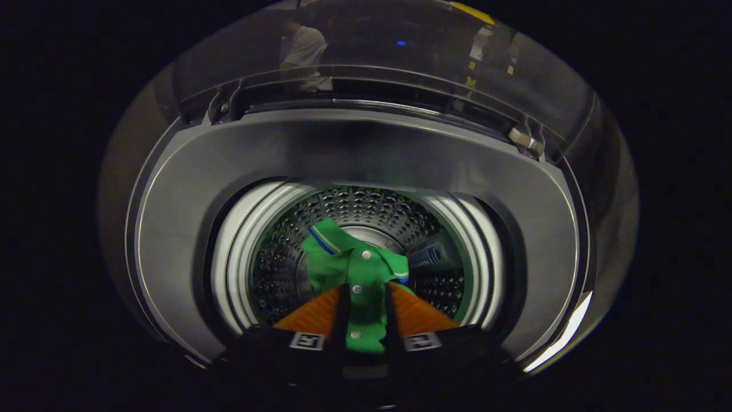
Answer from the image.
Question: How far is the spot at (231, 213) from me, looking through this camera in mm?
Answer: 151 millimeters

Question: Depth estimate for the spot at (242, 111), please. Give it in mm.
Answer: 91 millimeters

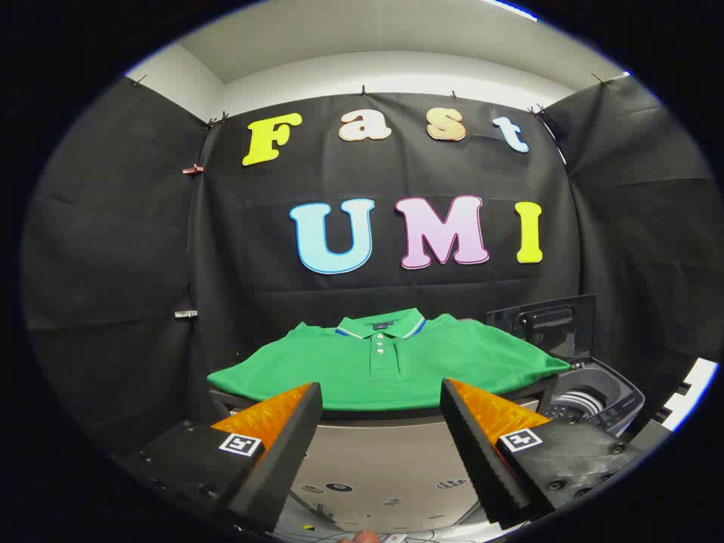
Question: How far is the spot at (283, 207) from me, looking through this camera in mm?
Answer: 948 millimeters

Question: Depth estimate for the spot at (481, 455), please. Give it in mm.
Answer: 58 millimeters

